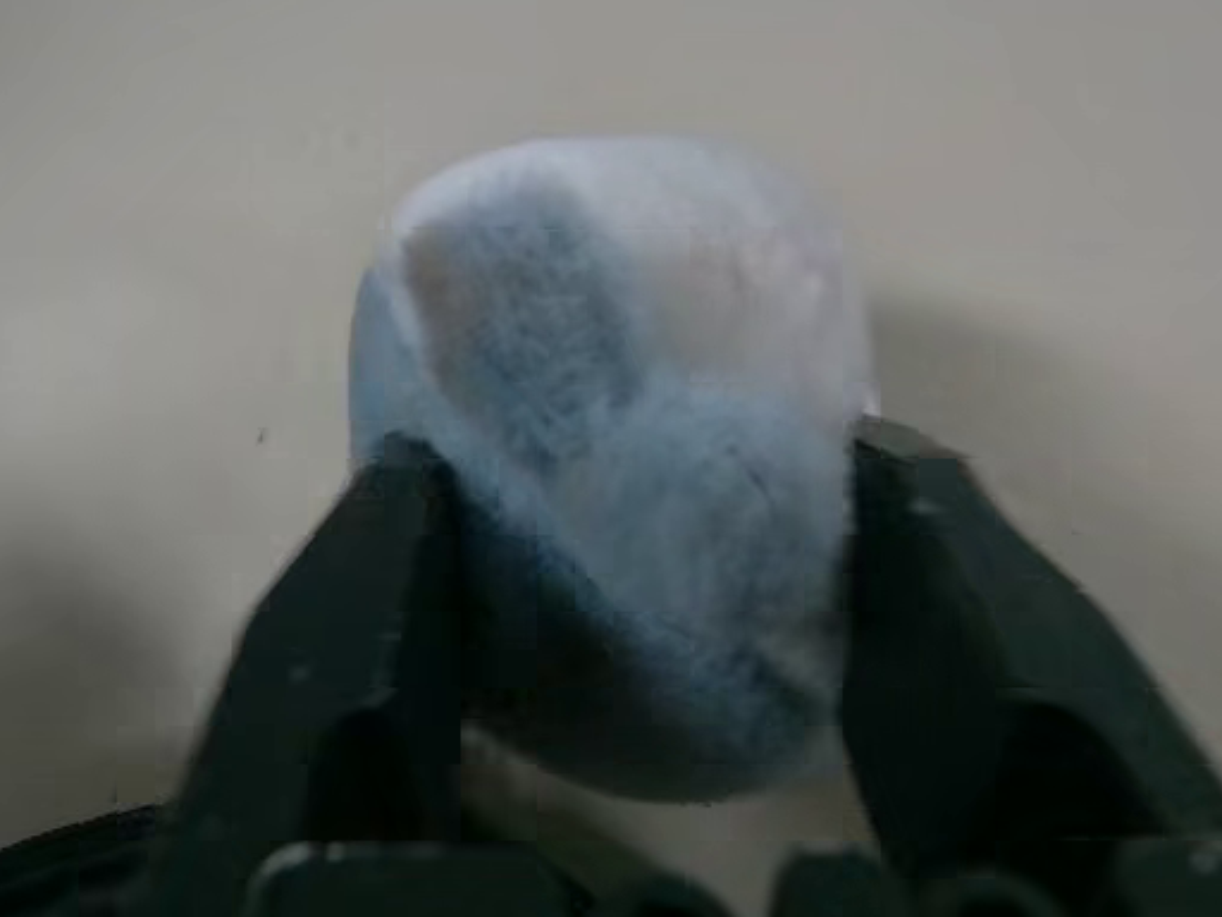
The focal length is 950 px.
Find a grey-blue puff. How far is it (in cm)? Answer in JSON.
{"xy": [609, 419], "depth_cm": 7.2}
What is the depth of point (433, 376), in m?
0.08
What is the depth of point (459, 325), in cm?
8.0
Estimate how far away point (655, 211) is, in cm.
7.8
